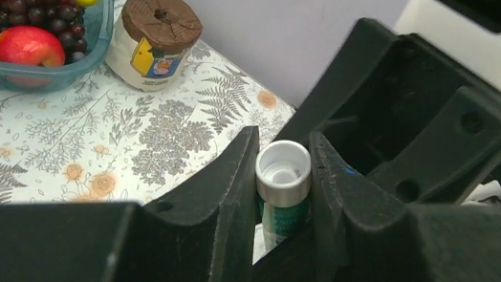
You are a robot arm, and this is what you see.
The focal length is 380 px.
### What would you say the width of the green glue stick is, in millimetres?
17

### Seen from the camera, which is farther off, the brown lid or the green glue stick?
brown lid

